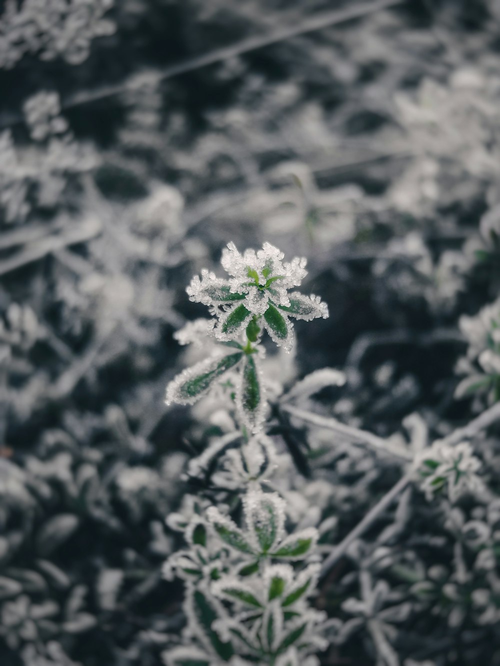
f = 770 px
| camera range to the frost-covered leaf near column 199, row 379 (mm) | 102 |
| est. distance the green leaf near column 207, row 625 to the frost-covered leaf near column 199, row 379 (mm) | 43 |
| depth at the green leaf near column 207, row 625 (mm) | 120 |
